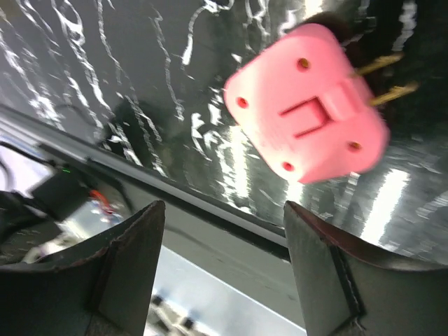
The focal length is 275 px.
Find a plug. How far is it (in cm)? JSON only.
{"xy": [308, 115], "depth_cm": 11.6}
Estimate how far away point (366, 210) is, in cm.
15.2
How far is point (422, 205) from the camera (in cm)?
13.0
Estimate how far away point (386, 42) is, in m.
0.10
